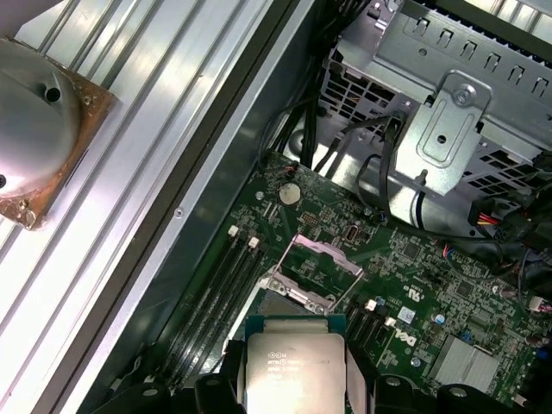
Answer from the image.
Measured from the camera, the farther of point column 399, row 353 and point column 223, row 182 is point column 399, row 353.
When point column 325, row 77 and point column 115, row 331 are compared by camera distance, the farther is point column 325, row 77.
